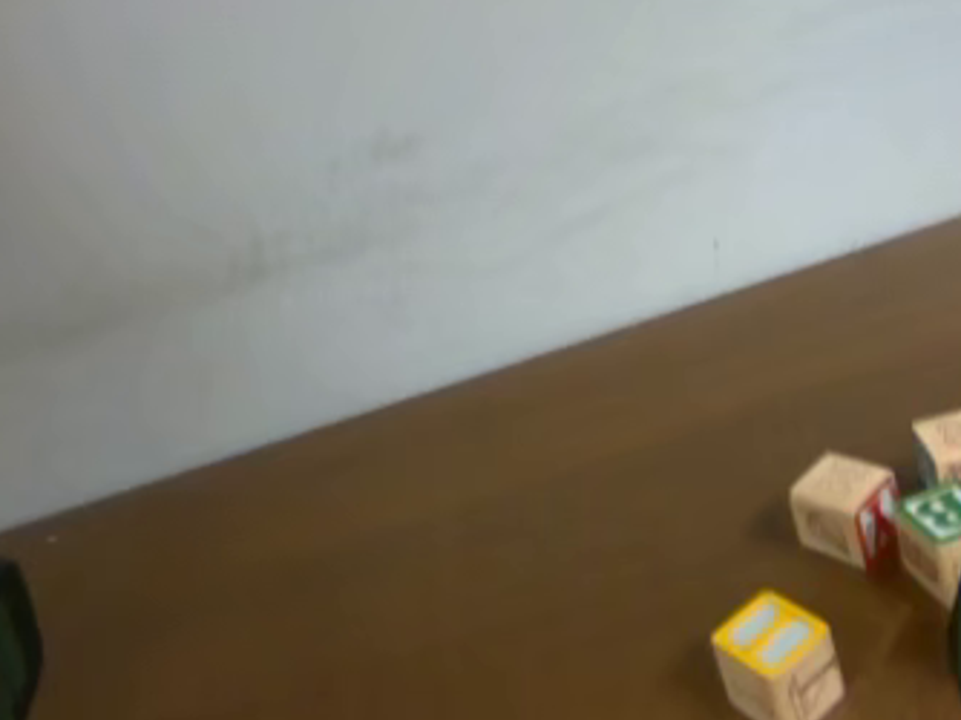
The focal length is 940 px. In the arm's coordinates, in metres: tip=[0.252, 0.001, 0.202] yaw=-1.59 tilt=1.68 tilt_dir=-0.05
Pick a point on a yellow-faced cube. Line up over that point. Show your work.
Yellow-faced cube: at (775, 655)
Where the gripper would land: below the picture
Offset right in the picture ≈ 0.038 m
Offset up in the picture ≈ 0.173 m
Picture right, in the arm's axes = (cos(yaw), sin(yaw)) = (cos(-1.59), sin(-1.59)) = (-0.019, -1.000)
Picture up, in the arm's axes = (-sin(yaw), cos(yaw)) = (1.000, -0.019)
Move = offset right × picture right + offset up × picture up = 0.038 × (-0.019, -1.000) + 0.173 × (1.000, -0.019) = (0.172, -0.041) m
New position = tip + move = (0.252, 0.001) + (0.172, -0.041) = (0.424, -0.040) m
Length of the move = √(0.172² + (-0.041)²) = 0.177 m
Already lined up (within 0.02 m)? 0.177 ≥ 0.02, so no
